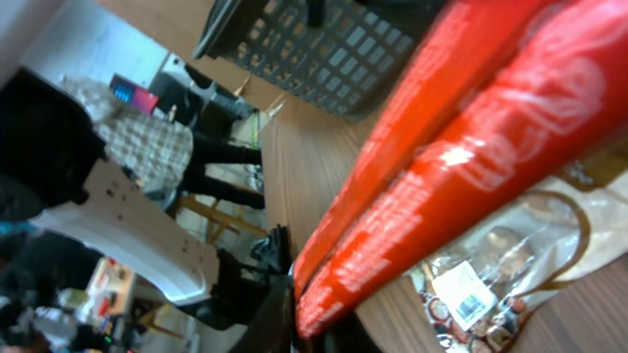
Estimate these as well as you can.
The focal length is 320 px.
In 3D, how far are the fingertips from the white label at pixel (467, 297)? 23.0 cm
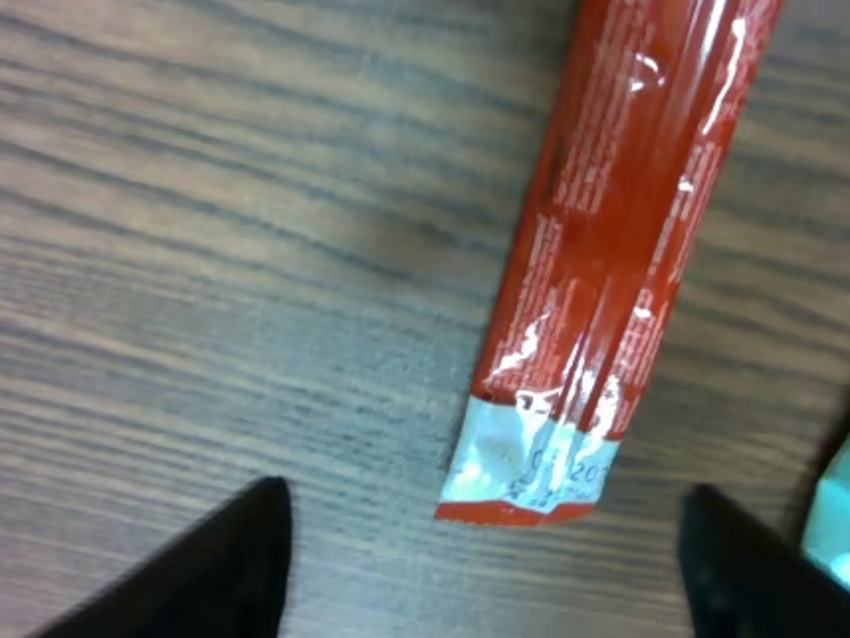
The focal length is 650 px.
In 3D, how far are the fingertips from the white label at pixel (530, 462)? 3.1 cm
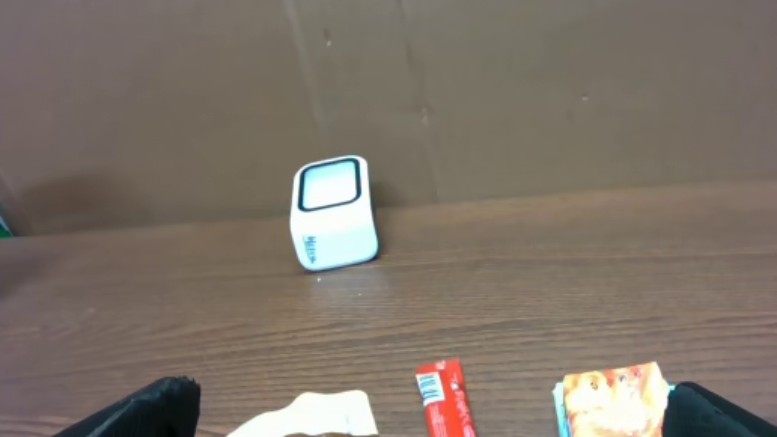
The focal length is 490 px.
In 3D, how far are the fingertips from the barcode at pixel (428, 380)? 25.7 cm
